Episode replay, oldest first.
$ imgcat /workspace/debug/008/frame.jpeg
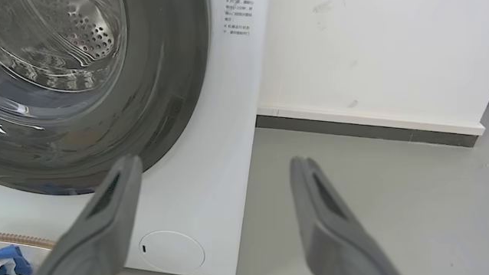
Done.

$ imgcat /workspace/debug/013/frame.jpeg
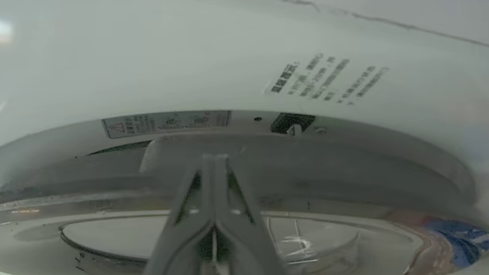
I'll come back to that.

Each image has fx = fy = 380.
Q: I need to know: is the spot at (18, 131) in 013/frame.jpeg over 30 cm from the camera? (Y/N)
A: N.
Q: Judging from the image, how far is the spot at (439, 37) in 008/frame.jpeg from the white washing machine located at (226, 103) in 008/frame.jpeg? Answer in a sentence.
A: In the real scene, the spot at (439, 37) in 008/frame.jpeg and the white washing machine located at (226, 103) in 008/frame.jpeg are separated by 79.5 cm, point to point.
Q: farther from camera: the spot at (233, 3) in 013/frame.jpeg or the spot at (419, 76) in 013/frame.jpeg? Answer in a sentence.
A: When the spot at (233, 3) in 013/frame.jpeg and the spot at (419, 76) in 013/frame.jpeg are compared by camera distance, the farther is the spot at (419, 76) in 013/frame.jpeg.
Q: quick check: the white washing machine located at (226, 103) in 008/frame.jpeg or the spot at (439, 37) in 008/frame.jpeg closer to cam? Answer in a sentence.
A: Weighing the white washing machine located at (226, 103) in 008/frame.jpeg against the spot at (439, 37) in 008/frame.jpeg for camera distance, the nearer is the white washing machine located at (226, 103) in 008/frame.jpeg.
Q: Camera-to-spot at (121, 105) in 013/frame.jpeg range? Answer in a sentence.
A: The spot at (121, 105) in 013/frame.jpeg sits 19.1 cm from the camera.
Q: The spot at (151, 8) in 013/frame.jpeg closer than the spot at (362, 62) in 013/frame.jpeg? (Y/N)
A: Y.
